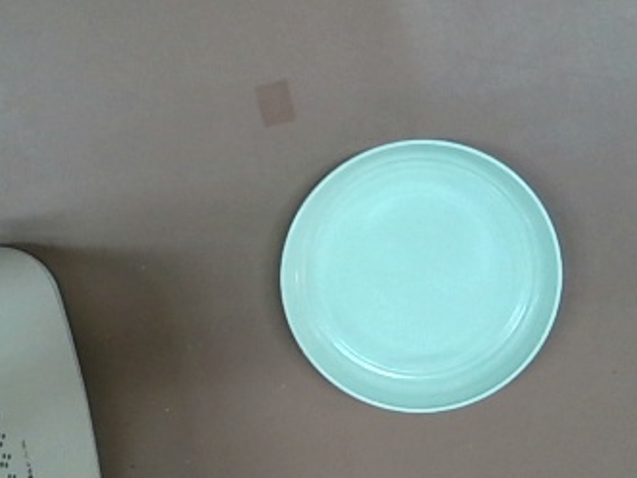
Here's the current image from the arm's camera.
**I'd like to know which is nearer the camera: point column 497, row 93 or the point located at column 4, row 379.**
The point located at column 4, row 379.

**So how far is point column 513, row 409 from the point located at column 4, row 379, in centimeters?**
About 36.3 cm.

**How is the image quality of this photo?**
The image is slightly soft and grainy, with muted lighting.

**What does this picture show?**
It shows an empty pale turquoise plate on a brownish surface, with part of a light-coloured object at the lower left edge.

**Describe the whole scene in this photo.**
A round, pale turquoise plate with a raised rim sits empty on a plain brownish surface. At the lower left, part of a light-coloured object with a rounded corner and some dark specks or marks enters the frame. A small, slightly darker square patch is visible on the surface above and to the left of the plate.

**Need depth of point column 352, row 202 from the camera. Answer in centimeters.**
About 53.4 cm.

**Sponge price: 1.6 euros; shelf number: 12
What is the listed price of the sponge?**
1.6 euros

